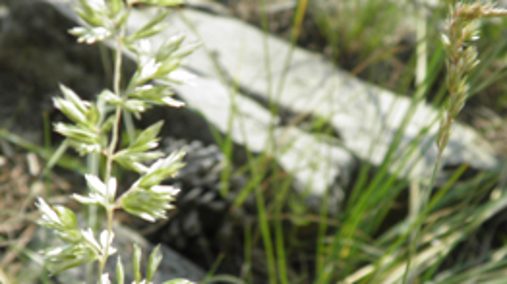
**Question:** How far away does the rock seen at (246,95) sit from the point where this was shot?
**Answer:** around 39.6 centimeters

